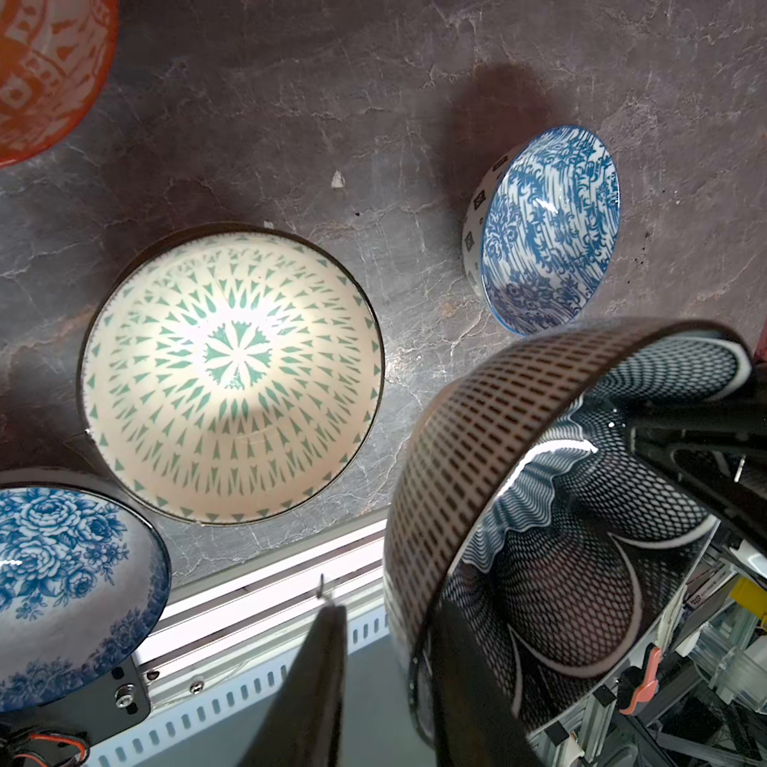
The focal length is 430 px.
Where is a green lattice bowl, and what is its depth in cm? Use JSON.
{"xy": [234, 369], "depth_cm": 21.6}
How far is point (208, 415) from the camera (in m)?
0.21
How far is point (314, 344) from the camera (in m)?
0.22
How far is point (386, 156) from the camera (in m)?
0.26
